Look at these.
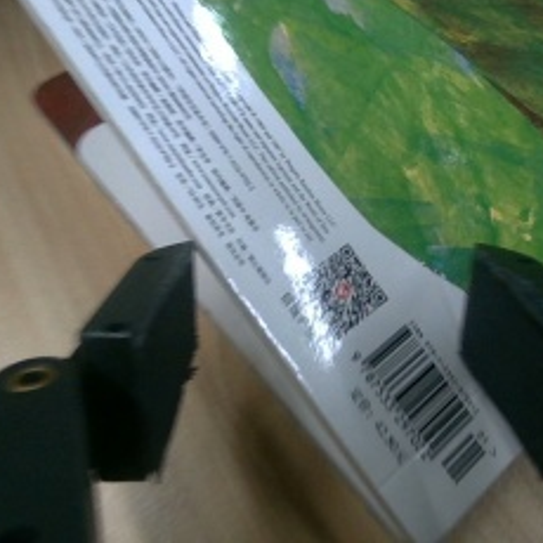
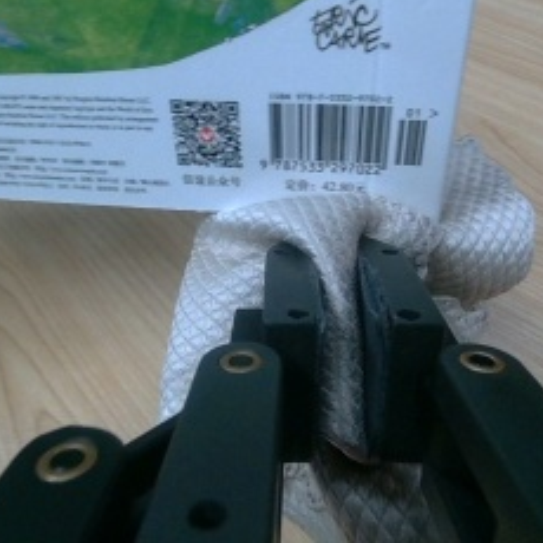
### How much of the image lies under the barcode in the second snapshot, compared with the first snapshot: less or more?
More

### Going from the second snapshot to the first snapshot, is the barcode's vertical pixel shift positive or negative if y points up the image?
Negative

